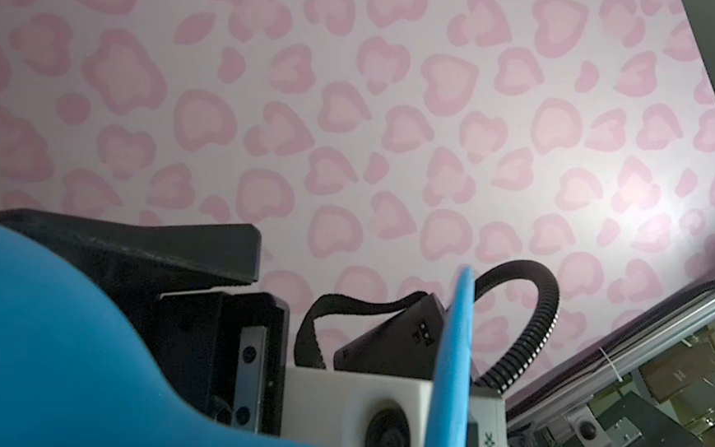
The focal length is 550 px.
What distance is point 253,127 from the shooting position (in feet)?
2.199

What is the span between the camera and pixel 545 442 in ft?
2.597

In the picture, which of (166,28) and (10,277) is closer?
(10,277)

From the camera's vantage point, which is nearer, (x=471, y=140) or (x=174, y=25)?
(x=174, y=25)

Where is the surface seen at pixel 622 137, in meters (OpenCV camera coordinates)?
(0.354, -0.106, 0.695)

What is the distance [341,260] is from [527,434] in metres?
0.359

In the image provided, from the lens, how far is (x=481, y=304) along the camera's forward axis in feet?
2.499

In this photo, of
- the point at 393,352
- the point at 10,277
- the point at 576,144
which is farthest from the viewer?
the point at 576,144

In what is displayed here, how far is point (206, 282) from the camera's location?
0.205 m

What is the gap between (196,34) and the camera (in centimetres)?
63.2

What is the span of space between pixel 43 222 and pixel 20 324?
7.4 centimetres

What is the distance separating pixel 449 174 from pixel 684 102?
0.327 meters

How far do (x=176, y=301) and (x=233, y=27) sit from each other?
18.62 inches

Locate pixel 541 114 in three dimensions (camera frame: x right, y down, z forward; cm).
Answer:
(23.8, -13.1, 68.1)

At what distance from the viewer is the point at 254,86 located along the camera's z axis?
65.4 cm

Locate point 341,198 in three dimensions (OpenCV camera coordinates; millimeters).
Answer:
(-18, -30, 706)

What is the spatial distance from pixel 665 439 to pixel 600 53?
460mm

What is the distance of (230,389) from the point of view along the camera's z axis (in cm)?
21.4

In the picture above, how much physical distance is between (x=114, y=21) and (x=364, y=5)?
0.272 meters

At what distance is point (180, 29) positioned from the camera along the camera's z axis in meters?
0.629

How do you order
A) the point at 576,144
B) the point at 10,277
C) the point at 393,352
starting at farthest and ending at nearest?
the point at 576,144
the point at 393,352
the point at 10,277

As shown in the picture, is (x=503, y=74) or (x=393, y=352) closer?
(x=393, y=352)

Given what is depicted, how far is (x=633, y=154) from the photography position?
70.2cm
